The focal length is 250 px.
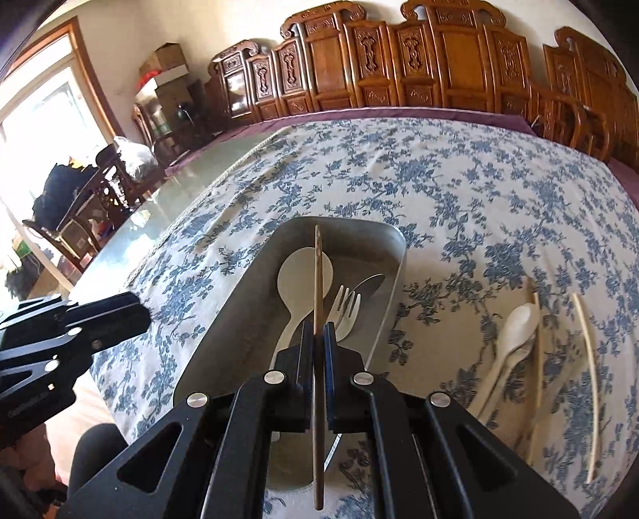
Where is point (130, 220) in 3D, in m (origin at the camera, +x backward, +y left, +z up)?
(-0.601, 0.591, 0.153)

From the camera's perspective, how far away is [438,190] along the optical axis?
289 millimetres

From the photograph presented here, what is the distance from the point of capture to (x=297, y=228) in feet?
0.780

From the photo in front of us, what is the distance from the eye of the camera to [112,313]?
95 mm

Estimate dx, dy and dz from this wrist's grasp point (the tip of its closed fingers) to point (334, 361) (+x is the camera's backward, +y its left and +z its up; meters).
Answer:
(0.037, -0.005, 0.000)

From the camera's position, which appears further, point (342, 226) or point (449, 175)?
point (449, 175)

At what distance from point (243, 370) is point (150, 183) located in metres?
1.773

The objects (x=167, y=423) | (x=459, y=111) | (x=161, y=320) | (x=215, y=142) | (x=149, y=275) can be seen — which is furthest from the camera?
(x=215, y=142)

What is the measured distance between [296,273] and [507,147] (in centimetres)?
48.4

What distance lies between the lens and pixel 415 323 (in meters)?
0.193

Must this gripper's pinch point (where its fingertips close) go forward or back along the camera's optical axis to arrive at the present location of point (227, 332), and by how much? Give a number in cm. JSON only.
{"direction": "forward", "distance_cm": 6.0}

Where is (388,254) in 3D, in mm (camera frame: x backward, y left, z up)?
(-214, -63, 13)

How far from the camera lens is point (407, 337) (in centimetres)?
18.6

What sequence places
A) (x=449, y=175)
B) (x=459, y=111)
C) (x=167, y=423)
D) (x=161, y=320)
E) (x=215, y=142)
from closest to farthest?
1. (x=167, y=423)
2. (x=161, y=320)
3. (x=449, y=175)
4. (x=459, y=111)
5. (x=215, y=142)

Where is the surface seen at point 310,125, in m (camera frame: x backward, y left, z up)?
(-0.622, 0.020, 0.414)

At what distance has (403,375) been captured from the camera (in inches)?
6.57

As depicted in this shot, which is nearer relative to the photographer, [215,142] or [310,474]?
[310,474]

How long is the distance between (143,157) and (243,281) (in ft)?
6.312

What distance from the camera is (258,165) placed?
1.675 feet

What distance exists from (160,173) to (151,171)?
7.8 cm

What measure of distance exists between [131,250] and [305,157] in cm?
44.6

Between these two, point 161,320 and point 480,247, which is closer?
point 480,247

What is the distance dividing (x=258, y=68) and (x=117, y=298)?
1.700 m

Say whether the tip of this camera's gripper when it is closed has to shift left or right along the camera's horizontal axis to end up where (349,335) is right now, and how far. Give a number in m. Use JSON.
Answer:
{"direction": "right", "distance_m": 0.025}

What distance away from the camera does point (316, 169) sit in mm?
415

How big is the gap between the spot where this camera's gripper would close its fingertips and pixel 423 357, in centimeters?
9.8

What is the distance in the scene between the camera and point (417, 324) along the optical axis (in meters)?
0.191
